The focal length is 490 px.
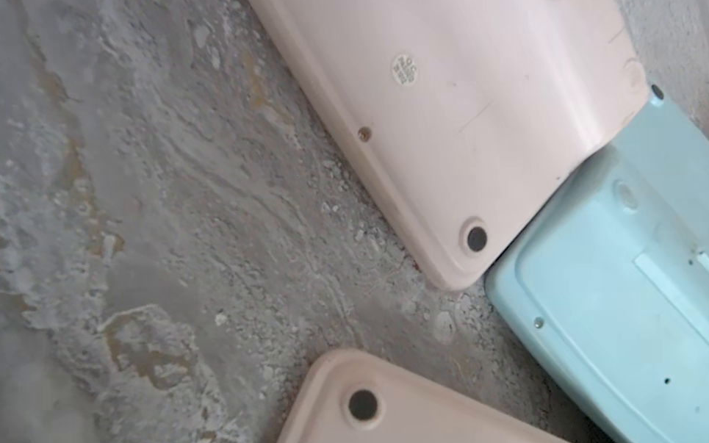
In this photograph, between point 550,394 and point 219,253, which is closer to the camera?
point 219,253

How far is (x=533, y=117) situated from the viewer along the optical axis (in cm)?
16.1

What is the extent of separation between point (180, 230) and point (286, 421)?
0.179 ft

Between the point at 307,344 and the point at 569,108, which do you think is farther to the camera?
the point at 569,108

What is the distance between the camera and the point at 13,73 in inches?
4.46

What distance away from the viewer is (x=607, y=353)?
6.52 inches

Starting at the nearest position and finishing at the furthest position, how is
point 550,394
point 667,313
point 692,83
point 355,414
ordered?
1. point 355,414
2. point 667,313
3. point 550,394
4. point 692,83

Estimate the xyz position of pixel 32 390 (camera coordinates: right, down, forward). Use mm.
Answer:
(-68, 34, 108)

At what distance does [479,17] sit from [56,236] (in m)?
0.125

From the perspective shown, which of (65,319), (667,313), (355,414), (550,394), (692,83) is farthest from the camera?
(692,83)

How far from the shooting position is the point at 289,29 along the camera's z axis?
134mm

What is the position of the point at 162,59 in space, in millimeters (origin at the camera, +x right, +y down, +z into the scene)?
(-46, -36, 128)

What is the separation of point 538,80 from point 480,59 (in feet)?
0.076

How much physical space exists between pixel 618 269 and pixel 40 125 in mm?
169

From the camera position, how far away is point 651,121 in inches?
8.18

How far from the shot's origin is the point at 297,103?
0.476 ft

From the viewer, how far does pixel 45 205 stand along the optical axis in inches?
4.45

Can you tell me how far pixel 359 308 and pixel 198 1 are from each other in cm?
8.8

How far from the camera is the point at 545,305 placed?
0.550ft

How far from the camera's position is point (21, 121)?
11.3 cm

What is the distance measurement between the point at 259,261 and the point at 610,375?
0.420 ft

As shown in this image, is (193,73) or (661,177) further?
(661,177)

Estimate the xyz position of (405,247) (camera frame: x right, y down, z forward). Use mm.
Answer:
(17, 9, 159)
